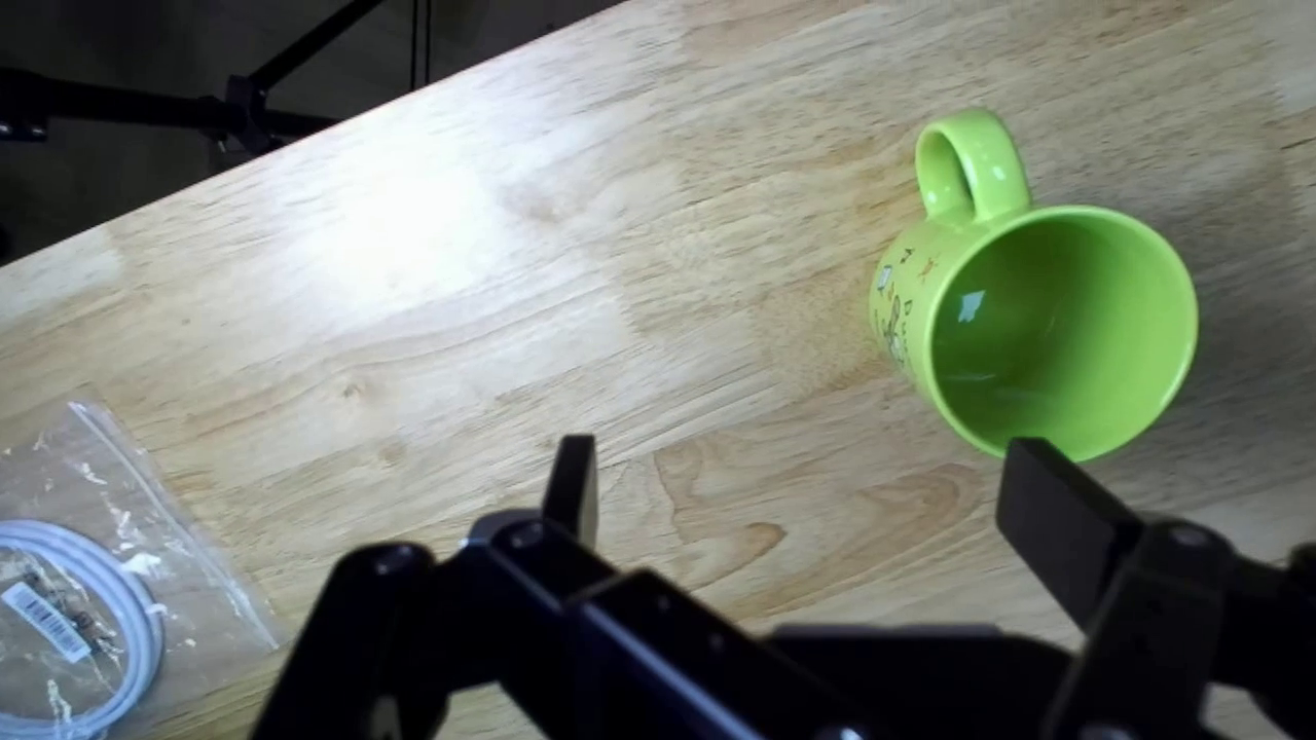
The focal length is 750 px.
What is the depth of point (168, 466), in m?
0.382
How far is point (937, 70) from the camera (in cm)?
31.2
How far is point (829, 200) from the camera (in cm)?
32.8
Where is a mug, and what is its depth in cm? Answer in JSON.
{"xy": [1049, 330], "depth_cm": 32.2}
